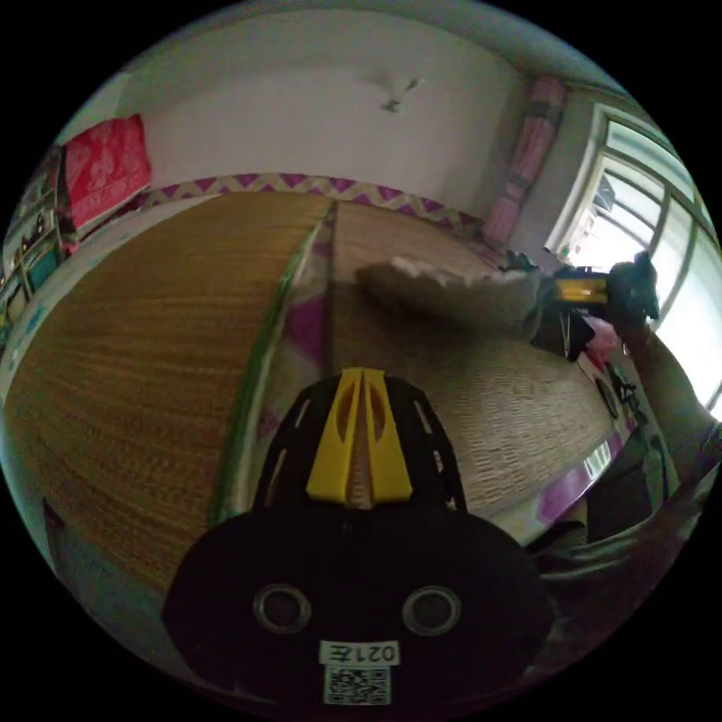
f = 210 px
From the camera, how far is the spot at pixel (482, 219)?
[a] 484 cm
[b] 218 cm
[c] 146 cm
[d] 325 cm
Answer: [b]
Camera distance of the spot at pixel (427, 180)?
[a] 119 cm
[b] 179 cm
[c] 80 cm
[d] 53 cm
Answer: [b]
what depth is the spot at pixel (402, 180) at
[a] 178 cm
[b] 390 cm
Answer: [a]
